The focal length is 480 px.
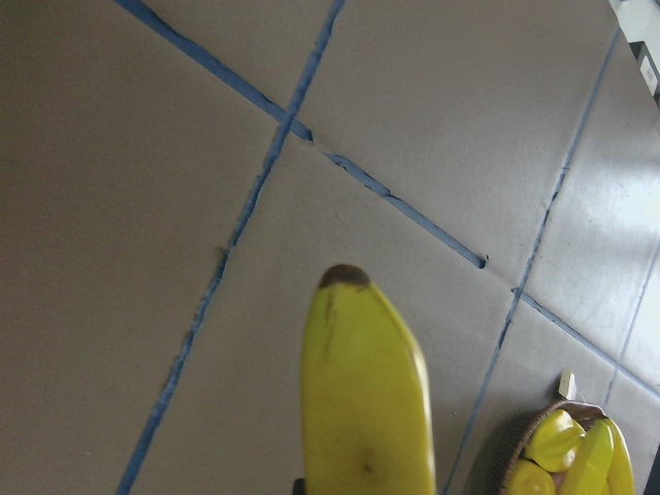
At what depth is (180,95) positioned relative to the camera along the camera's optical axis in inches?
12.31

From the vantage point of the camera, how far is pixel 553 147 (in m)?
0.605

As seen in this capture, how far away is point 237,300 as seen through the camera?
365mm

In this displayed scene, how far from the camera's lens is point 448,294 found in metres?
0.523

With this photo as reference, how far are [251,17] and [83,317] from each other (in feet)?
0.752

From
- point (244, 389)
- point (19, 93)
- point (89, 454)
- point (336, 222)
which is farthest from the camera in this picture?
point (336, 222)

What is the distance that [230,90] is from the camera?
333 millimetres

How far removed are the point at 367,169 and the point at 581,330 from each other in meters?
0.517

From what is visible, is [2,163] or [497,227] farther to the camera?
[497,227]

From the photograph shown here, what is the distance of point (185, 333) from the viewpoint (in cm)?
34.3

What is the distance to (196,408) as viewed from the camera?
0.359 metres

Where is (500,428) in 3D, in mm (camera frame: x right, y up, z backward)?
(227, -238, -640)

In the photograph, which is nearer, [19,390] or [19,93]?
[19,93]

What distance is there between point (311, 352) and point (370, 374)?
0.020 m

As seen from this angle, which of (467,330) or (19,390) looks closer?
(19,390)

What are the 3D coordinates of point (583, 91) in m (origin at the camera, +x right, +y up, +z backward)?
(0.332, 0.209, -0.629)

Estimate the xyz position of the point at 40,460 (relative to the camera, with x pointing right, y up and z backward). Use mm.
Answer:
(-181, -132, -298)

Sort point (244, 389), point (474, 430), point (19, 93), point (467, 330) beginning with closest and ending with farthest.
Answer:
point (19, 93), point (244, 389), point (467, 330), point (474, 430)

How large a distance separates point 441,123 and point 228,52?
0.230m

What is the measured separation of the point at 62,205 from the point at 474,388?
49.2 cm

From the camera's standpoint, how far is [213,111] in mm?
328

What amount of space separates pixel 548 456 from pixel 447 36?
51.3 cm

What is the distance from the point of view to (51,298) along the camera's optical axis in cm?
28.7
